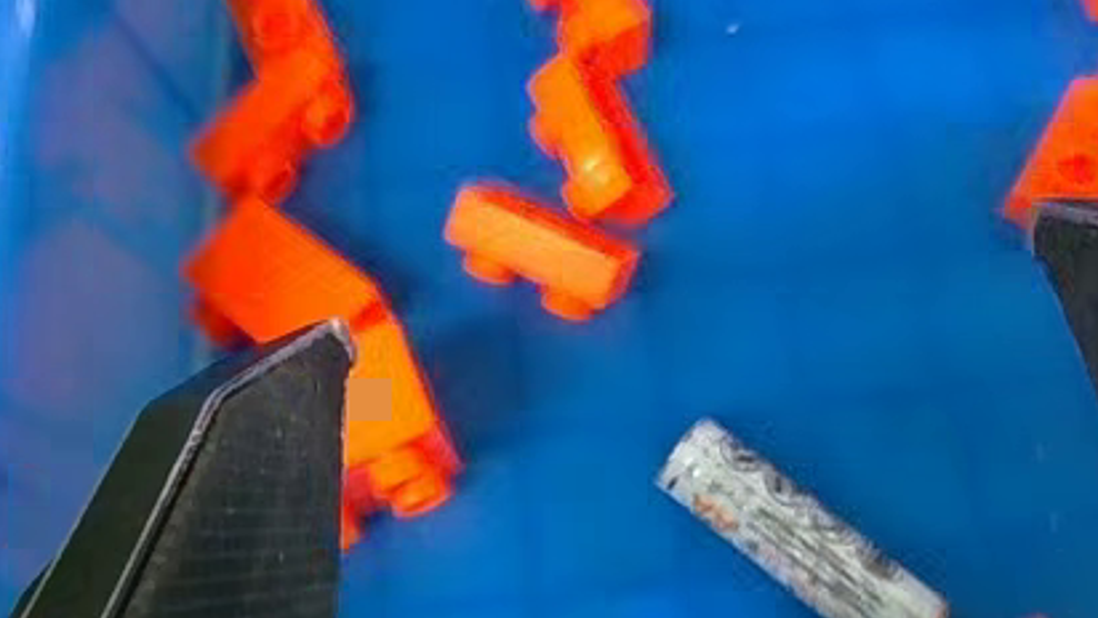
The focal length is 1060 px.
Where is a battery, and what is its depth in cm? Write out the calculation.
Position in the image: (726, 483)
Edges: (779, 578), (830, 513)
Size in the image = sqrt((830 - 779)^2 + (578 - 513)^2) = 83 px
Real size: about 1.3 cm
Distance = focal length * real size / size in the image = 1060 * 1.3 / 83 = 16.6 cm
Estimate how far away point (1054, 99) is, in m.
0.211
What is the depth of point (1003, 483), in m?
0.180
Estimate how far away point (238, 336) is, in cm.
18.9
